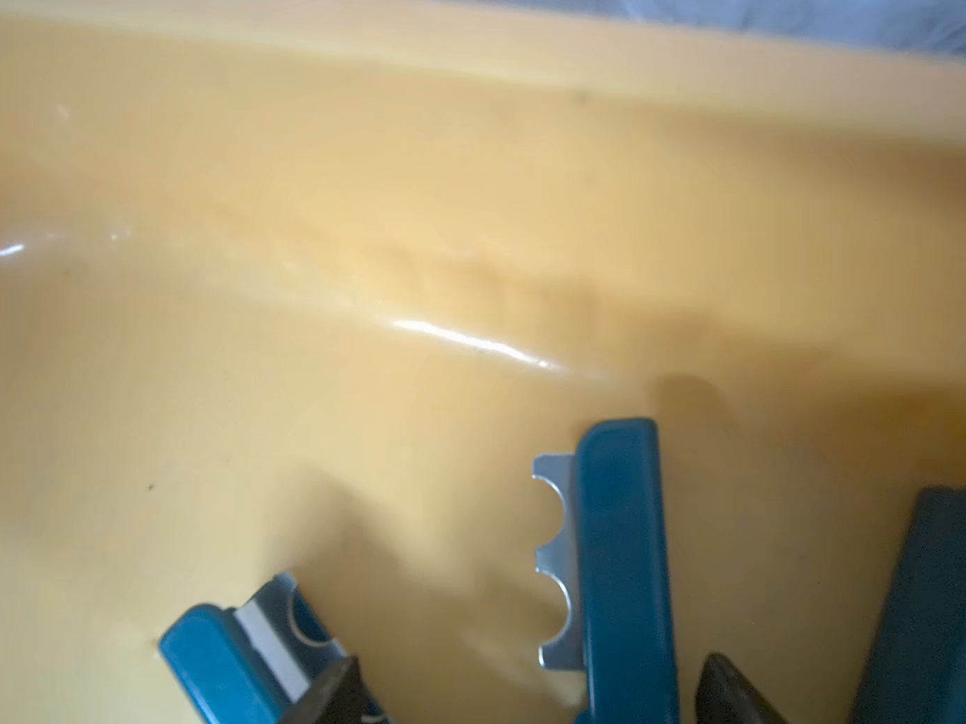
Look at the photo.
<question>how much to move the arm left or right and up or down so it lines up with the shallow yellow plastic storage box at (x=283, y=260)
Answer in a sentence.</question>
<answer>You point straight at the shallow yellow plastic storage box after moving 64 millimeters to the left and 68 millimeters up.</answer>
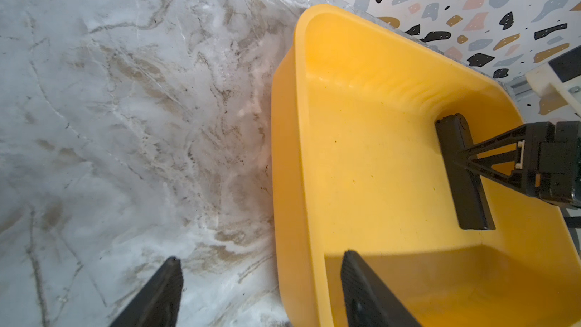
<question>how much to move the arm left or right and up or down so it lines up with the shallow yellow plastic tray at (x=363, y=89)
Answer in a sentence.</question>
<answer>You point straight at the shallow yellow plastic tray after moving 120 millimeters to the right and 3 millimeters up.</answer>
